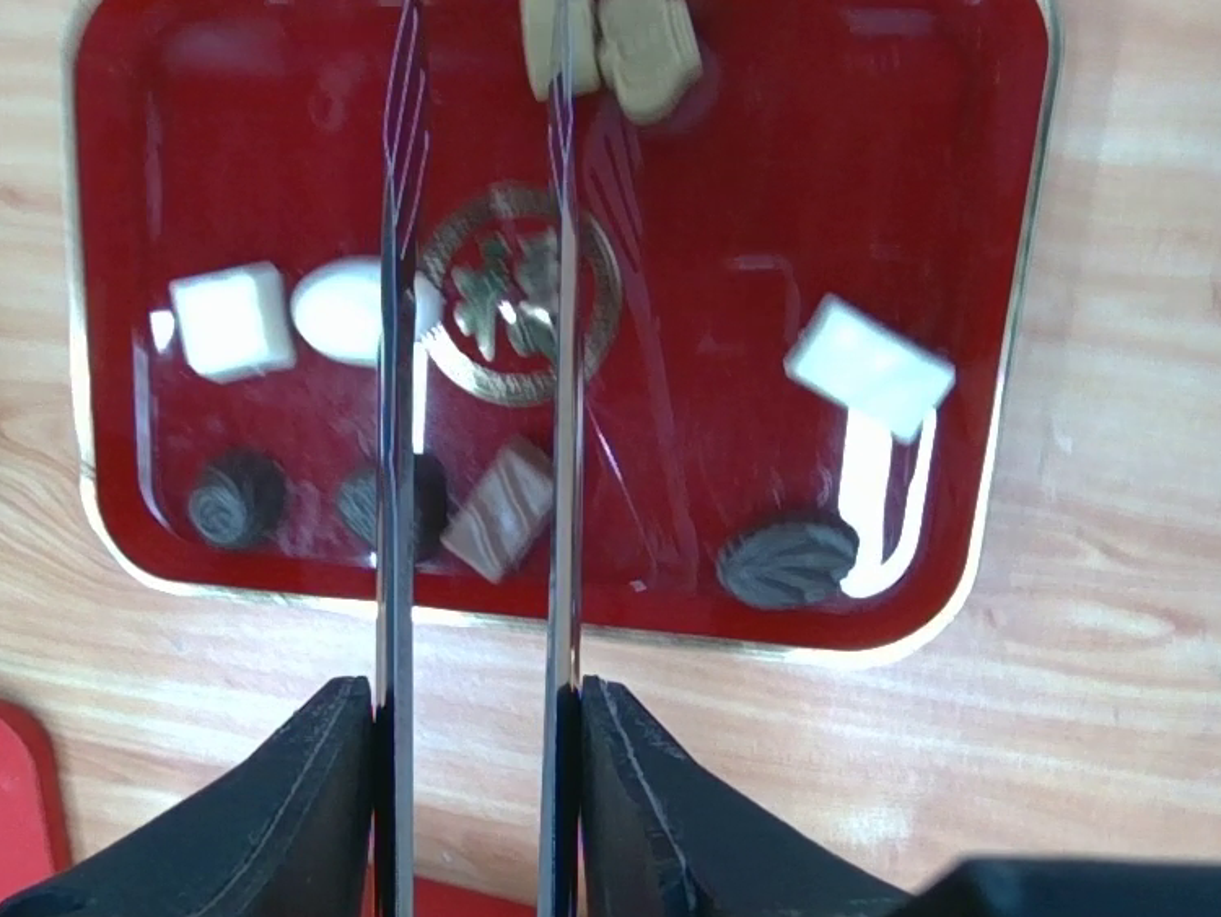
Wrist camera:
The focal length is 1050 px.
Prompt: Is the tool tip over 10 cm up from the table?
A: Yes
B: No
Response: A: Yes

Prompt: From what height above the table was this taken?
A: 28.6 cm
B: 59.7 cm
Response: A: 28.6 cm

